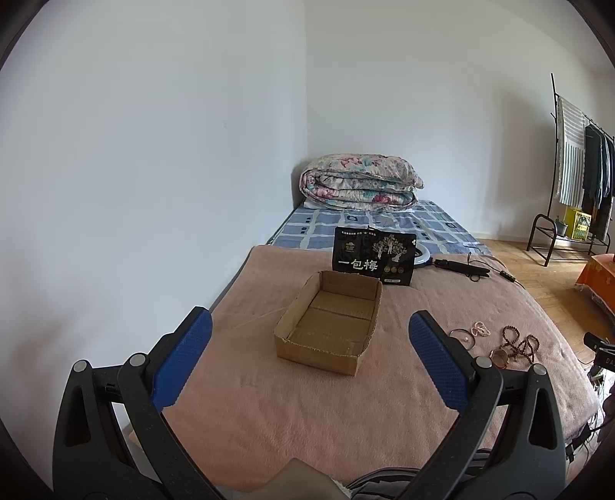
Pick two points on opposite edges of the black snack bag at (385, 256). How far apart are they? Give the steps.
Real size ~ 23.4 cm
Edge pixels: (333, 249), (414, 260)
Apparent size = sqrt((414 - 333)**2 + (260 - 249)**2) = 82 px
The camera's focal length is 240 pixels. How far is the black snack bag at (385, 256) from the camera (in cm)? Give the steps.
Depth = focal length * real size / apparent size = 240 * 23.4 / 82 = 68.5 cm
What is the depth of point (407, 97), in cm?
146.8
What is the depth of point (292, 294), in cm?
61.4
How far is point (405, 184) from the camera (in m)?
1.28
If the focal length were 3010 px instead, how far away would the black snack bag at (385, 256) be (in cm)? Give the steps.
Depth = focal length * real size / apparent size = 3010 * 23.4 / 82 = 859.0 cm
